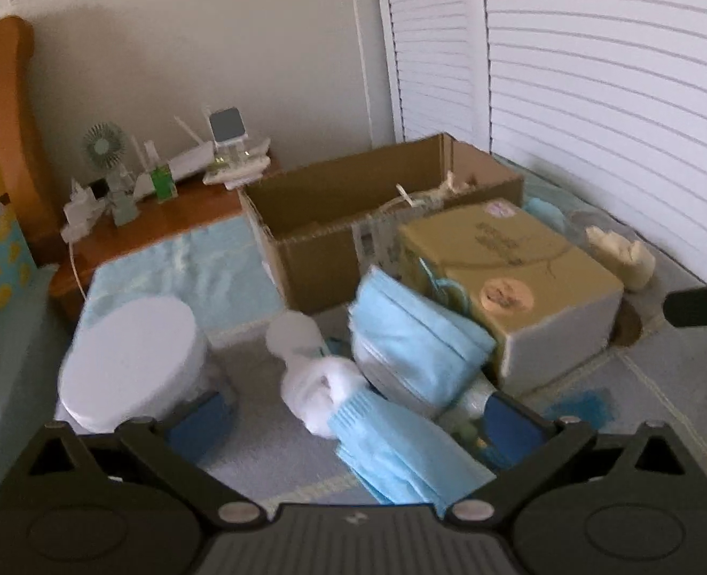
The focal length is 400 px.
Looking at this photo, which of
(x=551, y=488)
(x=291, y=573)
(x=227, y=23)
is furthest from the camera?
(x=227, y=23)

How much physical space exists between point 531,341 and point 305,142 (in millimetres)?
921

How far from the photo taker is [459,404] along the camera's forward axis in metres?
0.20

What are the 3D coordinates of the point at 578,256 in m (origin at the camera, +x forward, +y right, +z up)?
(0.224, 0.142, 0.021)

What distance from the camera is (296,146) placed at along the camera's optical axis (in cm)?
98.4

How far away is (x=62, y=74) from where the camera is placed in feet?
2.16

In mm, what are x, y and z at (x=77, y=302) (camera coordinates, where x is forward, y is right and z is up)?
(578, -484, -22)

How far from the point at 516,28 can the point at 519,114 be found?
0.12 m

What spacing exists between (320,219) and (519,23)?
1.218 ft

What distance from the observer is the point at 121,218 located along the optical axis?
69.2 centimetres

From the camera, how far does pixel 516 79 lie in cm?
46.0

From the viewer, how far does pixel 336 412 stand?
0.19 metres

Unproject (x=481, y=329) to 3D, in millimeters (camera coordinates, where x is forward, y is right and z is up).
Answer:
(197, 66, -21)

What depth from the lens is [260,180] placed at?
36.7cm

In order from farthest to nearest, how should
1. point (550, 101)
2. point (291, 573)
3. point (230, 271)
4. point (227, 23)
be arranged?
1. point (227, 23)
2. point (550, 101)
3. point (230, 271)
4. point (291, 573)

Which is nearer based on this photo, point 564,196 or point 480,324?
point 480,324

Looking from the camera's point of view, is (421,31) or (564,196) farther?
(421,31)

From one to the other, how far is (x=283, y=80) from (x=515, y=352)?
917 millimetres

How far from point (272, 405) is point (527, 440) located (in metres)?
0.18

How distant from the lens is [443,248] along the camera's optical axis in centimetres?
24.8

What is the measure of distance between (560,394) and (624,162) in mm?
288

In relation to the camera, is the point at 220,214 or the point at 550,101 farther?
the point at 220,214

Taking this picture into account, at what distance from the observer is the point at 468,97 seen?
63.9 centimetres
